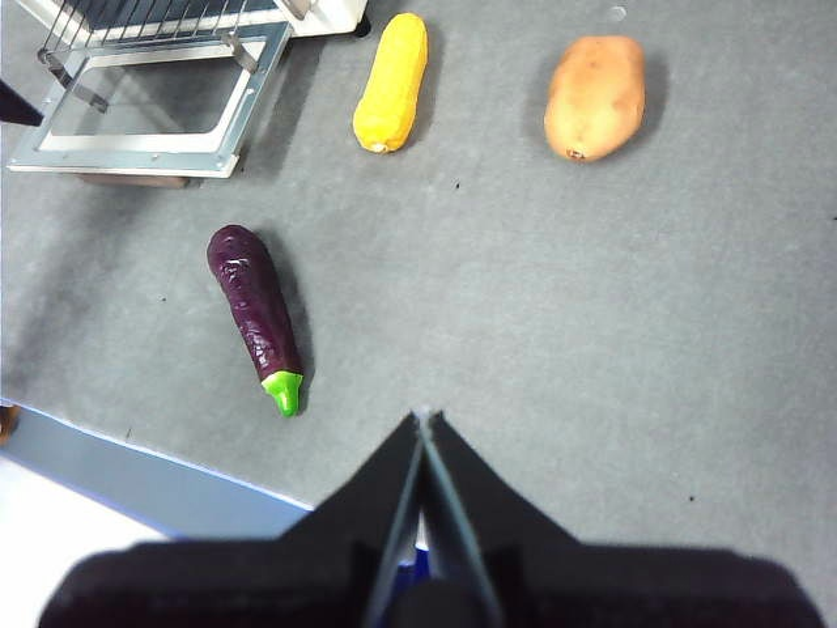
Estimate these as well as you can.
If the gripper were to line up with the yellow corn cob at (385, 114), would it shift left or right?
left
How far ahead, along the approach direction, is the yellow corn cob at (385, 114) from the gripper fingers, in mm? No need to be exact. Just the number.
368
State whether the potato at (597, 88) appears left or right of the gripper.
right
How far from the tips of my gripper is the eggplant at (239, 261), in mm? No need to be exact. Just the number.
360
What's the along-axis gap between the gripper tips and the potato at (597, 88), in mm? No need to be exact. Just the number.
290
In the picture from the camera on the wrist, what's the up/down difference between the yellow corn cob at (385, 114) and the gripper's direction line, in mm? No need to be exact.
up: 50
